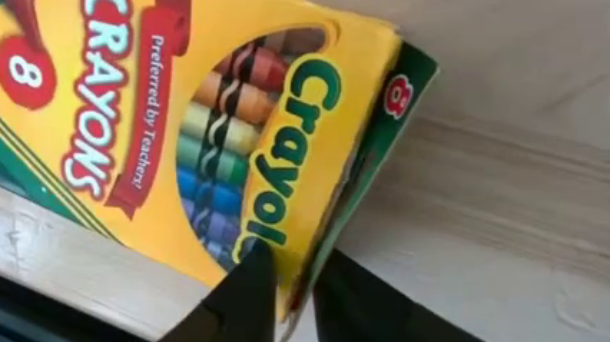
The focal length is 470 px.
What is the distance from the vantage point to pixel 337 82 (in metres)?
0.082

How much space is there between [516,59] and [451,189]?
2.6cm

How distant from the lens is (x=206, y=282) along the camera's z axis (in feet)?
0.328

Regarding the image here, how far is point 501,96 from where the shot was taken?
8.7 centimetres

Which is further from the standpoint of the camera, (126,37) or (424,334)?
(126,37)

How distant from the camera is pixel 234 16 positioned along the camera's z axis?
84 mm

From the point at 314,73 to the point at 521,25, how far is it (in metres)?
0.035

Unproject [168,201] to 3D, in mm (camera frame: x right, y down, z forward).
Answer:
(-29, 6, 97)

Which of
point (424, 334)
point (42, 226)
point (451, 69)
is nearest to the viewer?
point (424, 334)

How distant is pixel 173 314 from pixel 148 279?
12 millimetres

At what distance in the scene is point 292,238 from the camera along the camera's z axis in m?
0.092

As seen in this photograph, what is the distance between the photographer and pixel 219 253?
0.318 ft

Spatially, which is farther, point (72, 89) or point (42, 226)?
point (42, 226)

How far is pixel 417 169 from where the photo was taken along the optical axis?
9.5 cm

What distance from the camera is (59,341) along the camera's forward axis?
13.5cm

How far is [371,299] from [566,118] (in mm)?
46

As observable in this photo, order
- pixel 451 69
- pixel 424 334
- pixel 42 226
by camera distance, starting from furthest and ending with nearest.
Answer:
pixel 42 226 > pixel 451 69 > pixel 424 334

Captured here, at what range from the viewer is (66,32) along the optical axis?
0.302 feet

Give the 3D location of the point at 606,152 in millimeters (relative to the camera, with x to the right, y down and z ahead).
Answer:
(52, -3, 86)

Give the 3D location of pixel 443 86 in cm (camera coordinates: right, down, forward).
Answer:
(2.5, -1.5, 8.9)

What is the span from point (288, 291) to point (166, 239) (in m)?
0.029

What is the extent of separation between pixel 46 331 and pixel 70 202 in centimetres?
5.8
